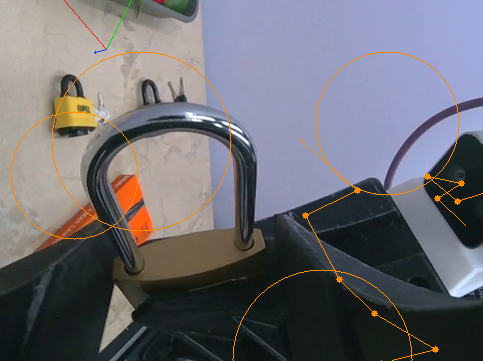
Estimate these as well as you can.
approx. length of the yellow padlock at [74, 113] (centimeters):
7
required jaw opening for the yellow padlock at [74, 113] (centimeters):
4
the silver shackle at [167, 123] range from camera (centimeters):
8
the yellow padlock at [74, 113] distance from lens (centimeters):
38
